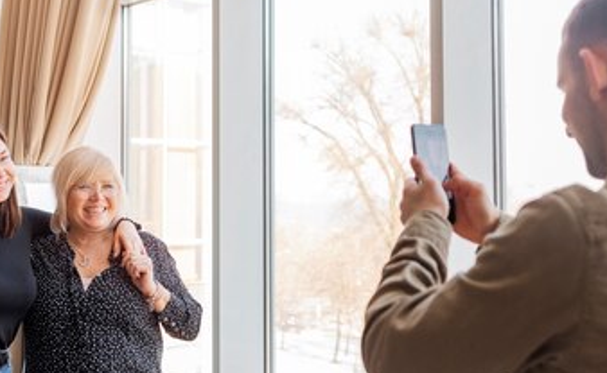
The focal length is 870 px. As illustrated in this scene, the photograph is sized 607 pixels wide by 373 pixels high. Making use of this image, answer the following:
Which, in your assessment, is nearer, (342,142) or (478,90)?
(478,90)

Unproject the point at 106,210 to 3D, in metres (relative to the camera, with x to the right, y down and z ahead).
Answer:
(-0.55, 0.07, 2.41)

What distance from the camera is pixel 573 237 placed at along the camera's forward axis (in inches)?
37.9

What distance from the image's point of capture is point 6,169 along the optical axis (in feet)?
7.80

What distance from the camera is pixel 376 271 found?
2.67 meters

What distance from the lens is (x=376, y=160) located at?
8.84 ft

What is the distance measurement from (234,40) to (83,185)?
2.92 ft

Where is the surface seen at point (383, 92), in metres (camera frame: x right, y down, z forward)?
(0.25, -0.29, 2.68)

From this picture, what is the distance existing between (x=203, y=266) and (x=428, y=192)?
2259mm

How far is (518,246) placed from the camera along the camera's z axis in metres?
0.99

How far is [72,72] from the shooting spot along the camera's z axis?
3.38 metres

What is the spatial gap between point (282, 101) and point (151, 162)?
0.85m

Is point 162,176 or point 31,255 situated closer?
point 31,255

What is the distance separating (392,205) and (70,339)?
3.30ft

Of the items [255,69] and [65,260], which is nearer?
[65,260]

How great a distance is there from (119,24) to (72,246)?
1.65m

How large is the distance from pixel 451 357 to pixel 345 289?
5.77 feet

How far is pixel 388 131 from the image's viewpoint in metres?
2.67

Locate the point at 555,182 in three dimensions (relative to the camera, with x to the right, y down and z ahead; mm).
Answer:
(641, -11, 2232)

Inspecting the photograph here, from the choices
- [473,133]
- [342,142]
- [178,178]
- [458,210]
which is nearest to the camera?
[458,210]

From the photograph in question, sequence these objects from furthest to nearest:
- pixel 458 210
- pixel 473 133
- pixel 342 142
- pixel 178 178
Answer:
pixel 178 178 → pixel 342 142 → pixel 473 133 → pixel 458 210

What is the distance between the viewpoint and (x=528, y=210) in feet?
3.31

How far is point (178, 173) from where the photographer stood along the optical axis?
3539mm
